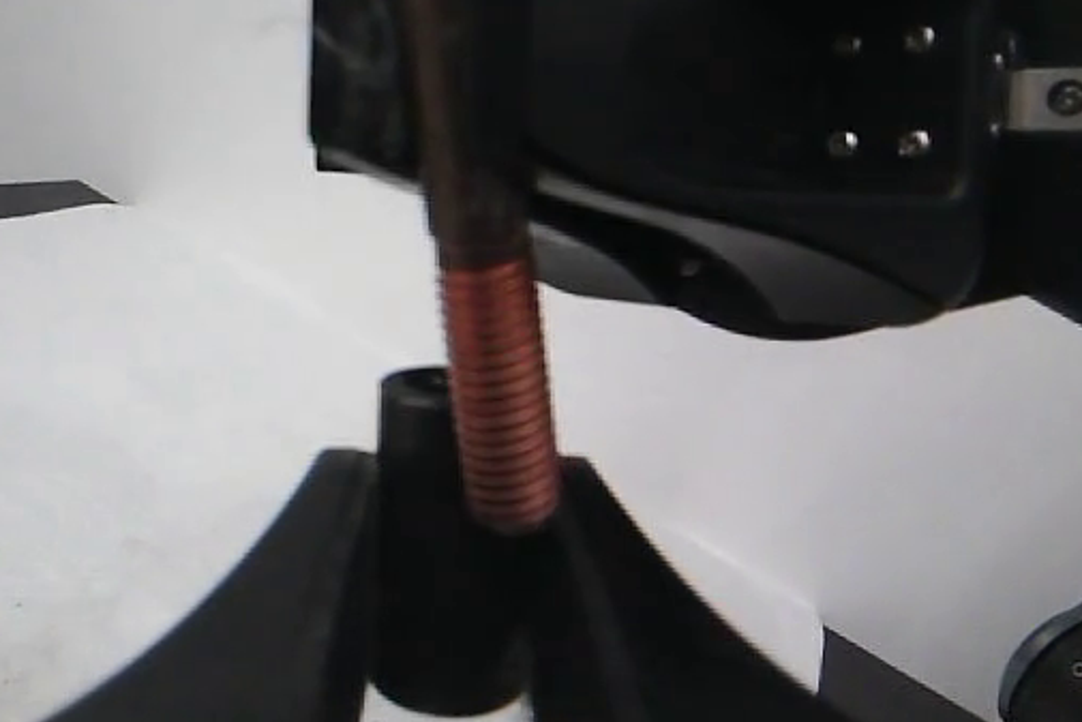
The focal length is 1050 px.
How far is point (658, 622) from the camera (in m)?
0.082
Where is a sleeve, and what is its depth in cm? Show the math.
Location: (440, 579)
Endpoints: (450, 716), (455, 440)
Apparent size = √((455 - 450)² + (716 - 440)²) = 276 px
Physical size ≈ 2.7 cm
Distance from the camera = focal length · physical size / apparent size = 1050 · 2.7 / 276 = 10.3 cm
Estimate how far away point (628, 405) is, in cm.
73.7
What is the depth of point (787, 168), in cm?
11.4
